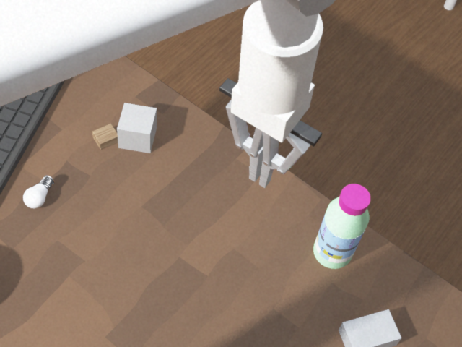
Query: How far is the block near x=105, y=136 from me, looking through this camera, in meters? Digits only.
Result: 0.908
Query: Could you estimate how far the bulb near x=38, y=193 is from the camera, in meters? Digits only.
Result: 0.849
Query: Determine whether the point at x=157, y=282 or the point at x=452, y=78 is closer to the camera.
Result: point at x=157, y=282
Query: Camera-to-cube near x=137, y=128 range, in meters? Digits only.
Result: 0.887
